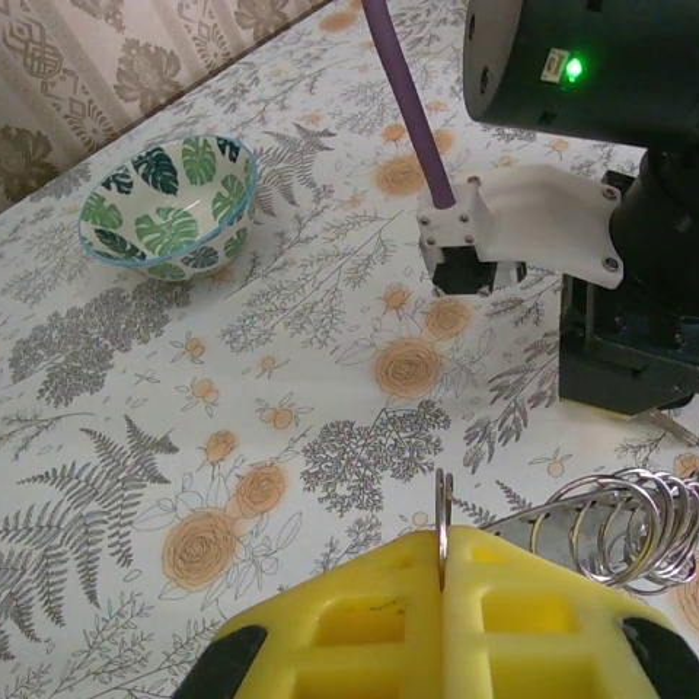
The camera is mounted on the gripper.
[request] Please say if the bowl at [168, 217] is on the left or right of the tool.
[reply] Left
[request] How far forward is the bowl, measured from the fingertips along where the gripper points?
[reply] Roughly 0.352 m
